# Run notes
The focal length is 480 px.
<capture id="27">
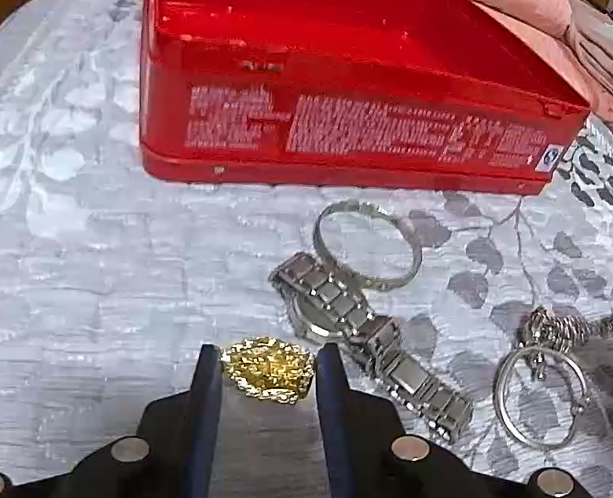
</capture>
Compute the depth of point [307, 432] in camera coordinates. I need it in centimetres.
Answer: 14.5 centimetres
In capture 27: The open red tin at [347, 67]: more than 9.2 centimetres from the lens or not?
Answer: Yep
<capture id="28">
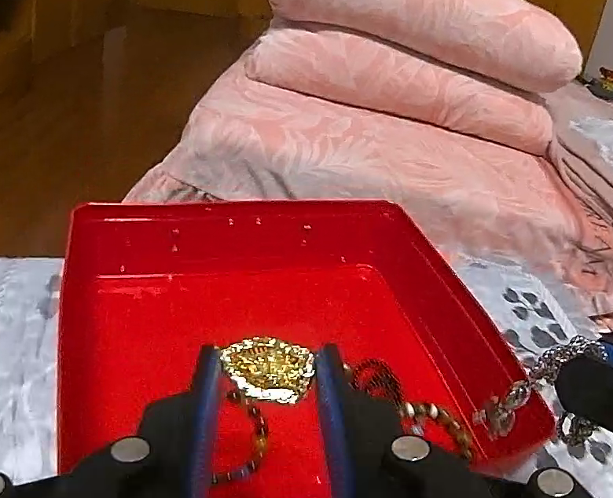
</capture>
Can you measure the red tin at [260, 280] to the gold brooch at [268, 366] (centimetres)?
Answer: 25.0 centimetres
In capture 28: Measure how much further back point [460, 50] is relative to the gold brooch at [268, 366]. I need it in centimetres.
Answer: 67.2 centimetres
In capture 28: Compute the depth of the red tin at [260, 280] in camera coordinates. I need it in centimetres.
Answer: 37.7 centimetres
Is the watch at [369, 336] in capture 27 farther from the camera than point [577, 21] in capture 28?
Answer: Nope
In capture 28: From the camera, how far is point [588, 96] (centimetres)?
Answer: 183.0 centimetres
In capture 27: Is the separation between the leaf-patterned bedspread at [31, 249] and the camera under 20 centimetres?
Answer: Yep
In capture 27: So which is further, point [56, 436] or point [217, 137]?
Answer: Point [217, 137]
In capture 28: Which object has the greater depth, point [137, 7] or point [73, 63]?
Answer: Point [137, 7]
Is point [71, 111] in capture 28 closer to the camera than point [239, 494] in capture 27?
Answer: Nope
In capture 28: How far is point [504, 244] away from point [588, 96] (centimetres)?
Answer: 158.0 centimetres
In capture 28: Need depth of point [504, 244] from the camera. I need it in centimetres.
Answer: 75.7 centimetres
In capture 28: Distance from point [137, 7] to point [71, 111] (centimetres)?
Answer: 215.4 centimetres
